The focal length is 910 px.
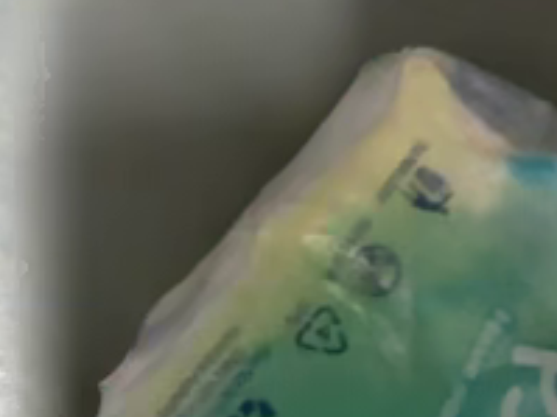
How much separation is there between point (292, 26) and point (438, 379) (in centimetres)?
4.5

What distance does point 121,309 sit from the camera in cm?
10.7

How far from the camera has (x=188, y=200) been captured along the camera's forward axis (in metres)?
0.11

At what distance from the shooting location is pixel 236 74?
0.10 m

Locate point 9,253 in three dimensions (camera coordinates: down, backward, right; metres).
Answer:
(0.005, -0.105, -0.029)

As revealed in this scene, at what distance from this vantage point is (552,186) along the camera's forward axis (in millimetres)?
78

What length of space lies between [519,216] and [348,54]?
1.38 inches

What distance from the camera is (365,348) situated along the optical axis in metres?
0.08

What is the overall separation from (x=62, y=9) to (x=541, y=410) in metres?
0.06

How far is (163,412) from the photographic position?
82 mm

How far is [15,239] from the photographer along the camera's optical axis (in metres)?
0.10

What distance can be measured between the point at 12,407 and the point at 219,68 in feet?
0.15

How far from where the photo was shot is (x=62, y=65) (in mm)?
101

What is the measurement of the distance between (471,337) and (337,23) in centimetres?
4.2

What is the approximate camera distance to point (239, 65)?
0.10 m

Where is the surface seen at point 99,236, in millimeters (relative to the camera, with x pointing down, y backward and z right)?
(3, -105, -20)

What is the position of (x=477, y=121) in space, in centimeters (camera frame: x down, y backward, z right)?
(-0.8, -7.7, 1.7)
